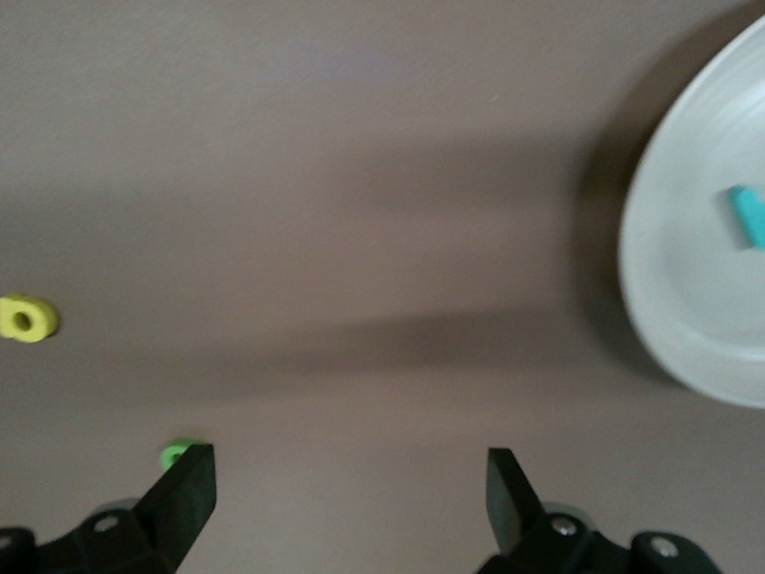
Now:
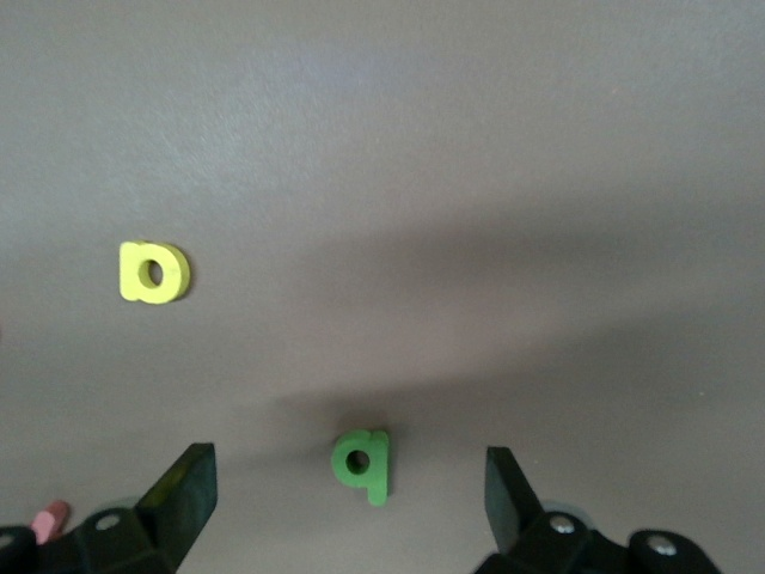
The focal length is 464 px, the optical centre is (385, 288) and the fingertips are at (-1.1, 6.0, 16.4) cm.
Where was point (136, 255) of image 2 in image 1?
[11, 308]
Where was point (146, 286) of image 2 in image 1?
[18, 329]
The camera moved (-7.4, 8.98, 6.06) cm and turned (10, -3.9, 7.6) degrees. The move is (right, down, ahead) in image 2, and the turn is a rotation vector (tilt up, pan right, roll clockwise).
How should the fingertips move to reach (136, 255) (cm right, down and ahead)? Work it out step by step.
Match in image 1: (11, 308)
Lens distortion: small
Without the rotation = (11, 308) rotated by (-10, 3.9, -7.6) degrees = (61, 434)
Shift in y = 434 − 255 = 179 px
Pixels from centre = 434 − 288 = 146 px
Depth = (focal length × move down − pixels from centre × move ahead) / shift = (464 × 8.98 − 146 × 6.06) / 179 = (4166.72 − 884.76) / 179 = 3281.96 / 179 = 18.3 cm
Right of the camera = (x − centre x) × depth / focal length = (136 − 385) × 18.3 / 464 = -9.8 cm
Down from the camera = (y − centre y) × depth / focal length = (255 − 288) × 18.3 / 464 = -1.3 cm
Offset = (right, down, depth) − fingertips = (-9.8, -1.3, 18.3) − (-1.1, 6.0, 16.4) = (-8.7, -7.3, 1.9) cm
If I closed now, would that point be between the fingertips? no
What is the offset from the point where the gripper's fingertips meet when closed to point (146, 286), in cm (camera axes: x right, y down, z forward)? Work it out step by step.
Match in image 1: (18, 329)
Lens distortion: small
Without the rotation = (18, 329) rotated by (-10, 3.9, -7.6) degrees = (67, 455)
Shift in y = 455 − 286 = 169 px
Pixels from centre = 455 − 288 = 167 px
Depth = (focal length × move down − pixels from centre × move ahead) / shift = (464 × 8.98 − 167 × 6.06) / 169 = (4166.72 − 1012.02) / 169 = 3154.7 / 169 = 18.7 cm
Right of the camera = (x − centre x) × depth / focal length = (146 − 385) × 18.7 / 464 = -9.6 cm
Down from the camera = (y − centre y) × depth / focal length = (286 − 288) × 18.7 / 464 = -0.1 cm
Offset = (right, down, depth) − fingertips = (-9.6, -0.1, 18.7) − (-1.1, 6.0, 16.4) = (-8.5, -6.1, 2.3) cm
If I closed now, would that point be between the fingertips? no
